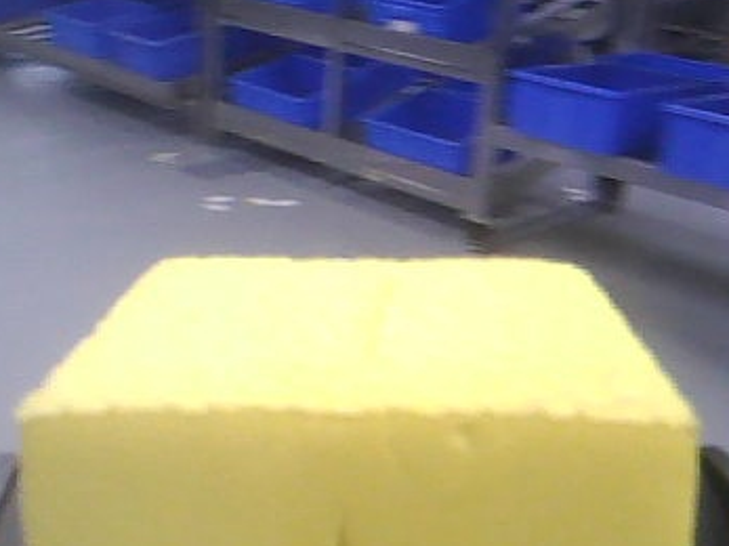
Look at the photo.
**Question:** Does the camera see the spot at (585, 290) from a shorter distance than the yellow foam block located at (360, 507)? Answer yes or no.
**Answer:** No.

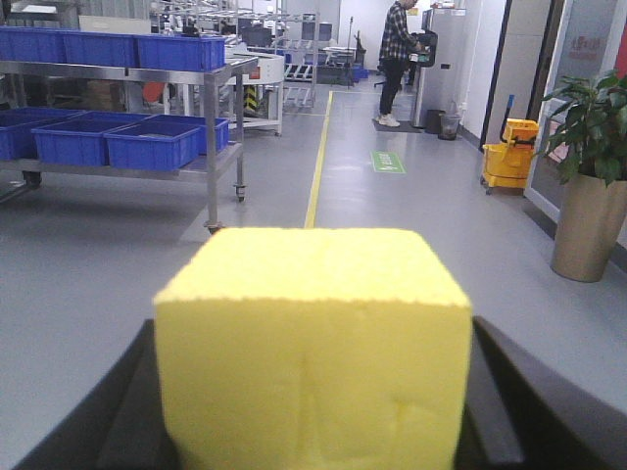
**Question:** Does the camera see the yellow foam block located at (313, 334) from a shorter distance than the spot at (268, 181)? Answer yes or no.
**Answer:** Yes.

